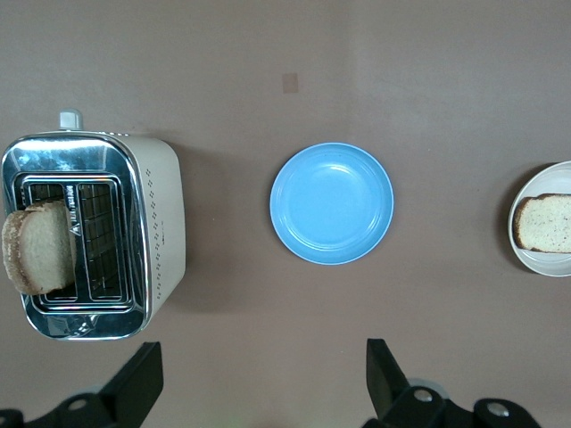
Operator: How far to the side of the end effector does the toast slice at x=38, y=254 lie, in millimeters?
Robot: left by 260 mm
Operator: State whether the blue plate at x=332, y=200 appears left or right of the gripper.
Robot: right
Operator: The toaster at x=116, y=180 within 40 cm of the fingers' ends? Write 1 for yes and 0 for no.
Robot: 1
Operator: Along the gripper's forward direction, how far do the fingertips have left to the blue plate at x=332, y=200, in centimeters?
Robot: 41.1 cm
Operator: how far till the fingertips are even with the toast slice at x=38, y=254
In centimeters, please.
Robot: 20.7 cm
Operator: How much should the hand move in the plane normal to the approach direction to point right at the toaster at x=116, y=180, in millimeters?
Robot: left by 181 mm, then up by 84 mm
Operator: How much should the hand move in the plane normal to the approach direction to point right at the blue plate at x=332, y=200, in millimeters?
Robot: right by 82 mm, then up by 55 mm
